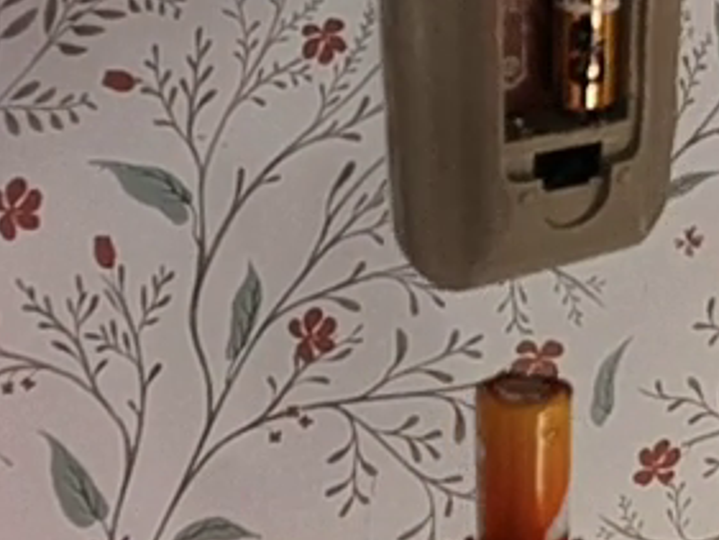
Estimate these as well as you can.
Guess how far the spot at pixel (x=431, y=313) is from the lens. Use centimetres. Return JSON. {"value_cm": 27.2}
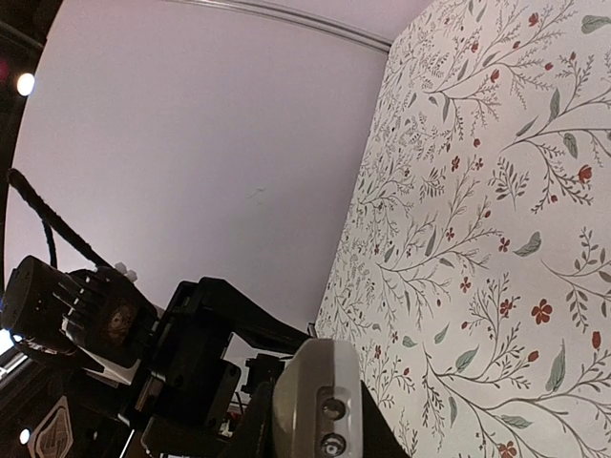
Guess how far the spot at pixel (x=390, y=243) is from the lens. Use centimetres. Return JSON. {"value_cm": 45.0}
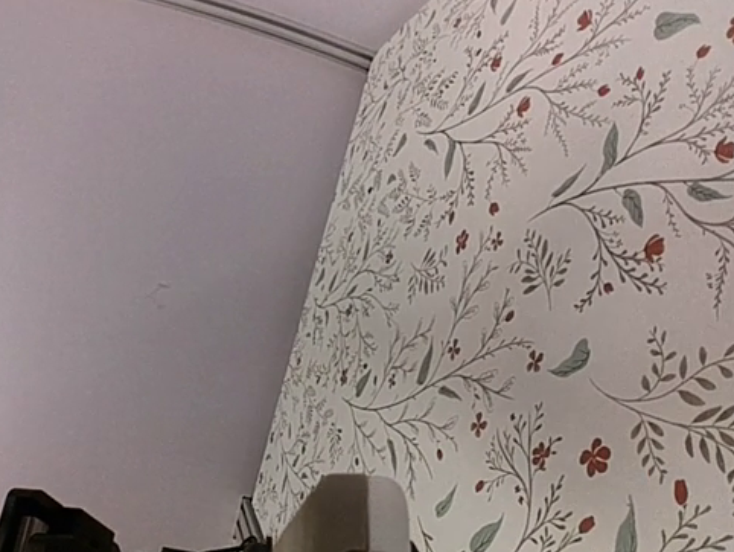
Guess how far the spot at pixel (x=472, y=487) is from the lens. Use centimetres. Return JSON. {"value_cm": 27.3}
